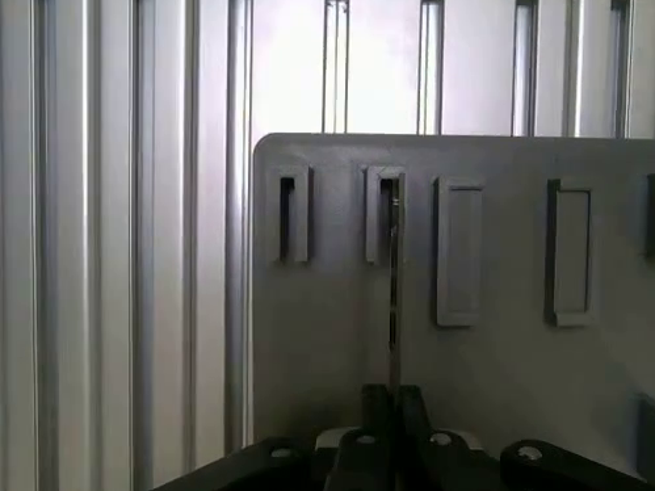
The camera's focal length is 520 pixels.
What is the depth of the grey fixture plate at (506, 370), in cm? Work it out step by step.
Physical span ≈ 12.9 cm
Edges: (496, 451), (503, 138)
Apparent span = √((503 - 496)² + (451 - 138)²) = 313 px
Depth = focal length × physical span / apparent span = 520 × 12.9 / 313 = 21.4 cm
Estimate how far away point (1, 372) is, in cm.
21.4
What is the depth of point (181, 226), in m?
0.21
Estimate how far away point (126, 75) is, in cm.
21.2
